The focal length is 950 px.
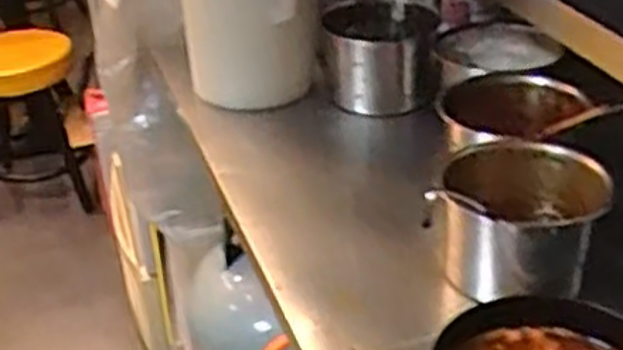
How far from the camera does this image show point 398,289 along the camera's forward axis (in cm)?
115.1

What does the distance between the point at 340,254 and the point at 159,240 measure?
19.75 inches

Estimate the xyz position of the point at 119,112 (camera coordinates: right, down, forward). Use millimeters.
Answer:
(-315, -102, 1545)

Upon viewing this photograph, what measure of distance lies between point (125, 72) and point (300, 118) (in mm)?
419

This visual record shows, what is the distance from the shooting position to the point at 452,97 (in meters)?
1.075

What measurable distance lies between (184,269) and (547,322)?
99.7 centimetres

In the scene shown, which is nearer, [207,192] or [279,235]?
[279,235]

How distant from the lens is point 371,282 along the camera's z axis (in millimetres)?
1162

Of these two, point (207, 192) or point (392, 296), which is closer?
point (392, 296)

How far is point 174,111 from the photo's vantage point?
4.968 ft

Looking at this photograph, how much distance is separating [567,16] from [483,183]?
1.095 ft

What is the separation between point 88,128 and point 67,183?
178 mm

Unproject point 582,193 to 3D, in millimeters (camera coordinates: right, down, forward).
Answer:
(254, 18, 905)

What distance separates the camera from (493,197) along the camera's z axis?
940mm

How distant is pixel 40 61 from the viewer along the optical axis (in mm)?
2819

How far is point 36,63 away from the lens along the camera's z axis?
2791 millimetres

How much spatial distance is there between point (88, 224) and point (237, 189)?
146.8 centimetres

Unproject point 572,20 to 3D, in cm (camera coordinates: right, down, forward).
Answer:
(31.4, -18.5, 117.2)

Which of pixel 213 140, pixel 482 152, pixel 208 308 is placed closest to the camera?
pixel 482 152

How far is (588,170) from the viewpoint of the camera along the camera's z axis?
2.942 ft

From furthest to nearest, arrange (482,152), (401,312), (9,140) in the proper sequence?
(9,140)
(401,312)
(482,152)

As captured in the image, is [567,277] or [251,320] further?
[251,320]

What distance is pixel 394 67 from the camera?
4.012ft
